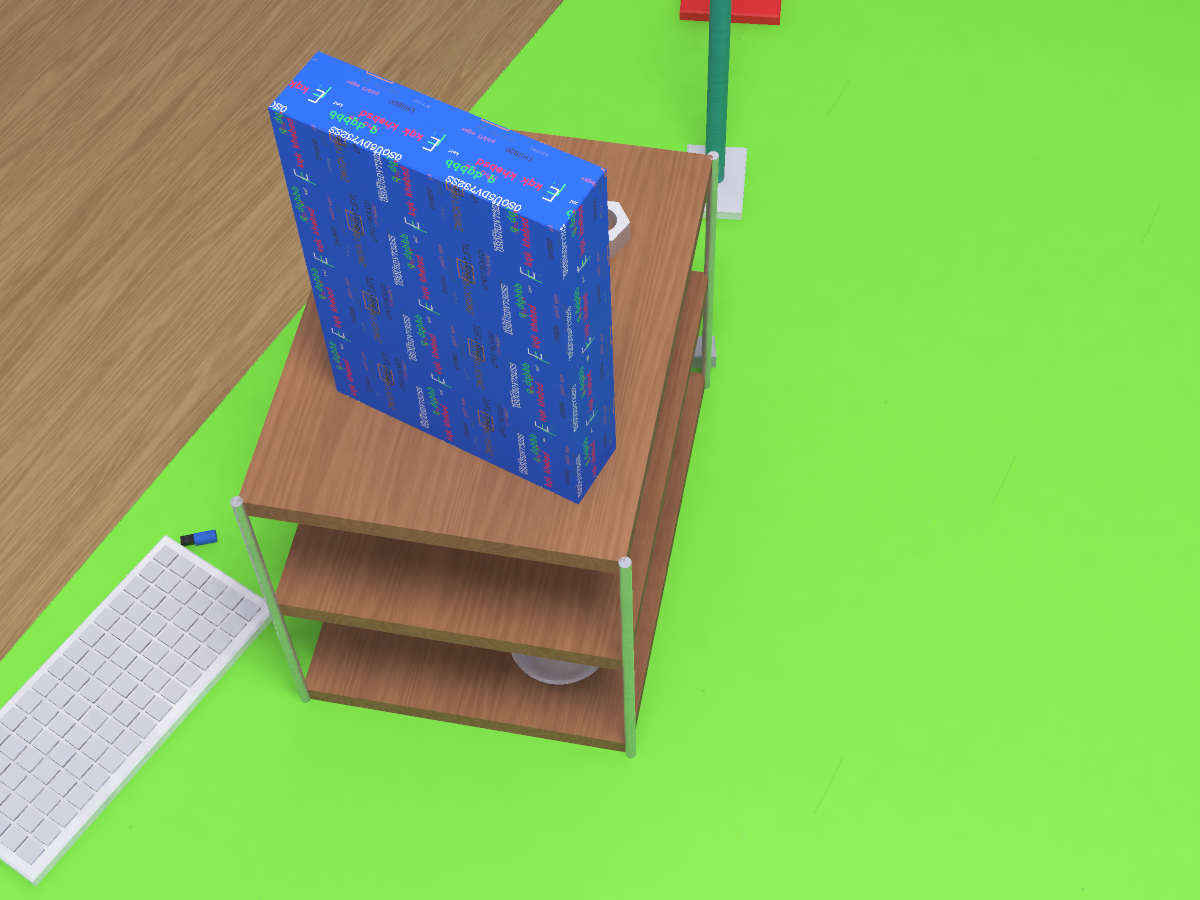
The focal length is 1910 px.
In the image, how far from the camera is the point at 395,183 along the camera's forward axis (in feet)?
3.770

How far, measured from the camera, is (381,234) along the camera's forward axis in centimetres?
120.3

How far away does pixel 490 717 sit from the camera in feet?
5.209

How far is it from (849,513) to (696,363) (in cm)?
20.9

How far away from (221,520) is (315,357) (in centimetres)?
34.9

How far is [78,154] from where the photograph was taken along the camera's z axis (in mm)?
2887

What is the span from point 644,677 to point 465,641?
200 mm

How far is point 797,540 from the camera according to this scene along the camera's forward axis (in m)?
1.694

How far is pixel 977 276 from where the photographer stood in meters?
1.851

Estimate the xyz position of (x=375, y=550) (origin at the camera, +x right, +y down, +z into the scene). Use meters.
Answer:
(-0.177, 0.079, 1.506)

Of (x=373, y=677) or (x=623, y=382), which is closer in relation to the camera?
(x=623, y=382)

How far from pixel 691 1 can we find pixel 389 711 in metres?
0.868

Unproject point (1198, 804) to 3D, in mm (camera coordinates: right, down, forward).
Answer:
(484, 287, 1548)

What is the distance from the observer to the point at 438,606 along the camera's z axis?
1.477 metres

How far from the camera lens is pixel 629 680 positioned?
1.464 m

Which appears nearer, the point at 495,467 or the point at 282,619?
the point at 495,467

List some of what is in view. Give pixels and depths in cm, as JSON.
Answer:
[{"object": "keyboard", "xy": [115, 698], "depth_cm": 160.7}]

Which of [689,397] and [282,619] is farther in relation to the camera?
[689,397]
